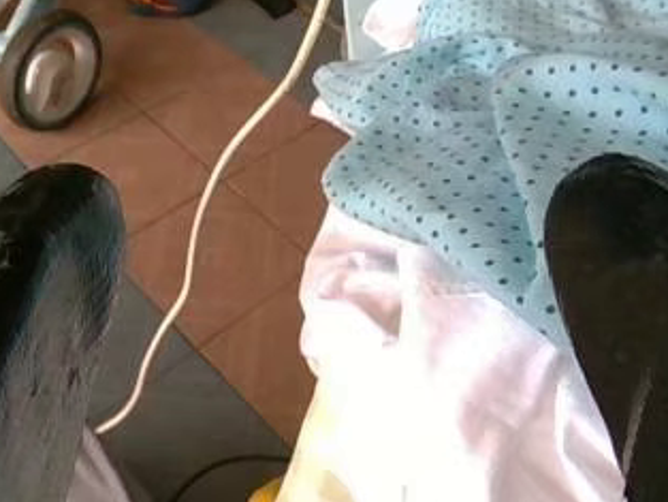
Is the point at [69, 387] less than 40 millimetres out from the lens?
[1] Yes
[2] No
[2] No

Compute the depth of the point at [551, 257] in camera coordinates.
[1] 162 millimetres
[2] 105 millimetres
[2] 105 millimetres

What is the direct line distance between the point at [498, 357] and the point at [551, 257]?
[1] 111 millimetres
[2] 58 millimetres
[3] 211 millimetres
[1] 111 millimetres

Roughly how far is the point at [630, 302] from the point at [69, 387] in the actual scene?
[1] 54 millimetres
[2] 79 millimetres
[1] 54 millimetres

